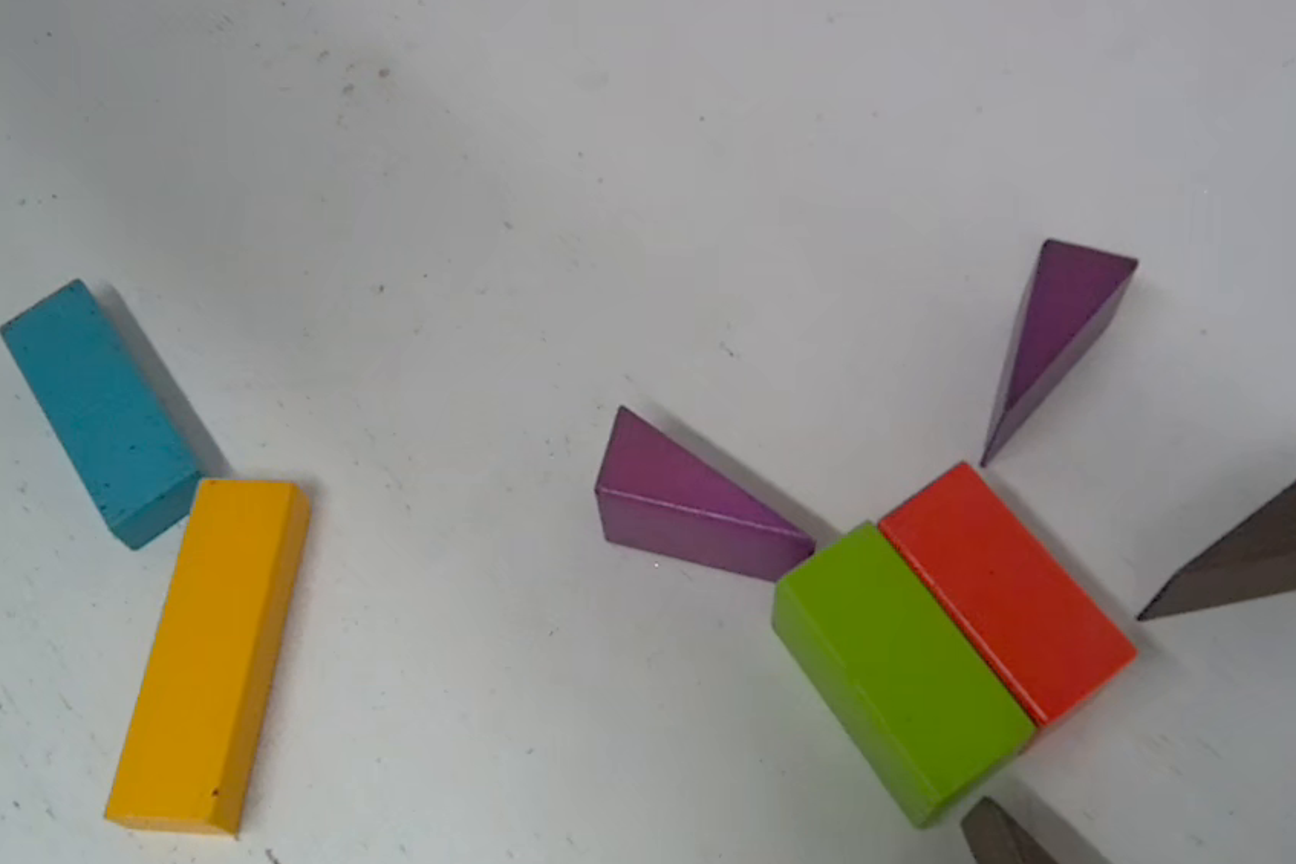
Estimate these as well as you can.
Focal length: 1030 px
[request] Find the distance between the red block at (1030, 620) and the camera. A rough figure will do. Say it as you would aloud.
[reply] Twenty-five centimetres
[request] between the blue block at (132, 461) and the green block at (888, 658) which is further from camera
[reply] The blue block
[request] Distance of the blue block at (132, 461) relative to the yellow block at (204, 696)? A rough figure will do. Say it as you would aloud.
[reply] Eight centimetres
